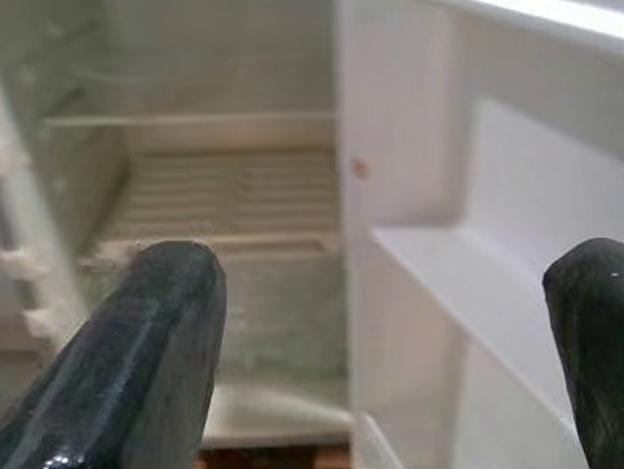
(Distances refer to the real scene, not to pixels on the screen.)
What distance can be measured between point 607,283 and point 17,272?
682mm

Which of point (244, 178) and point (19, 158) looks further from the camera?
point (244, 178)

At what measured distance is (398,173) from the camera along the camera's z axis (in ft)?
1.57

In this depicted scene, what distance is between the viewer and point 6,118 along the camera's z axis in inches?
23.40

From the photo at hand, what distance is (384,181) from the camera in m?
0.48

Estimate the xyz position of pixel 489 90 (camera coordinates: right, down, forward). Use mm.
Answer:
(123, -100, 429)

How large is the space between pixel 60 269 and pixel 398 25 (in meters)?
0.47

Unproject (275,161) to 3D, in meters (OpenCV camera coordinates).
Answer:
(-0.055, -0.109, 0.944)

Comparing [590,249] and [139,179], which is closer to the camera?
[590,249]

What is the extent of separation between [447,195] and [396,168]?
0.151ft

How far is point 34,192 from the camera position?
2.098 feet

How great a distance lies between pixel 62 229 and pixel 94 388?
26.81 inches

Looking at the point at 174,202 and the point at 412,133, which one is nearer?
the point at 412,133

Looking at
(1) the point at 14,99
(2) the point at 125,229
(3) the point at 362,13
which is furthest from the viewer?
(2) the point at 125,229

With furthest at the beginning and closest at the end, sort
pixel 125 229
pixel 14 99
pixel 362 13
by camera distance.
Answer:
pixel 125 229
pixel 14 99
pixel 362 13

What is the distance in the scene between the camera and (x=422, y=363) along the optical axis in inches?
22.10

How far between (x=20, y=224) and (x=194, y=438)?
62.1cm

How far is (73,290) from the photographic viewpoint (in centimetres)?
72.3

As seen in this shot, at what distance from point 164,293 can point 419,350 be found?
0.50 meters

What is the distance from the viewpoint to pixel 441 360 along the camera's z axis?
0.56 meters

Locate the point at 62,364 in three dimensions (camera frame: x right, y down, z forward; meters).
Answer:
(-0.027, 0.014, 0.067)

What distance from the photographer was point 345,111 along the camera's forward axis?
461 mm

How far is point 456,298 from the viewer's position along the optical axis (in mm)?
459
